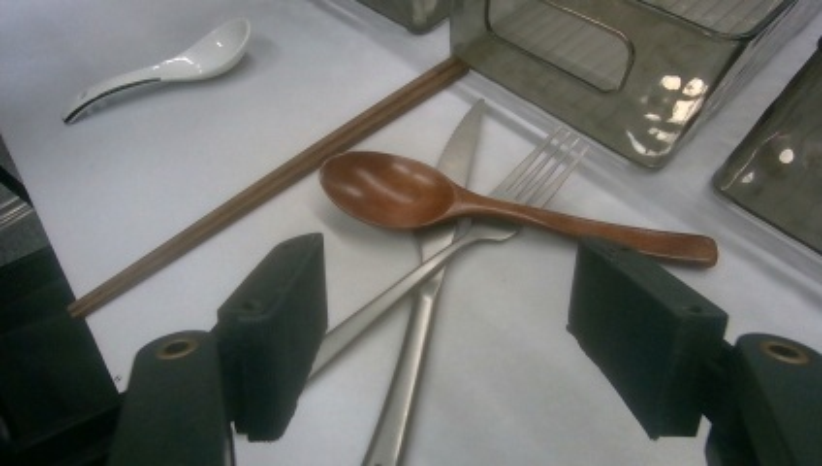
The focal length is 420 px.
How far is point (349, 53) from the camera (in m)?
0.288
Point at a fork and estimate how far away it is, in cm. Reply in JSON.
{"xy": [536, 179], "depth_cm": 21.7}
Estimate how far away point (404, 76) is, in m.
0.271
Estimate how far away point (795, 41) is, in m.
0.258
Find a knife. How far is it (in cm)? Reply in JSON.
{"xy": [448, 164], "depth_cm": 22.6}
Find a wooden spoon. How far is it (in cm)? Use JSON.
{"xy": [386, 189], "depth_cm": 19.9}
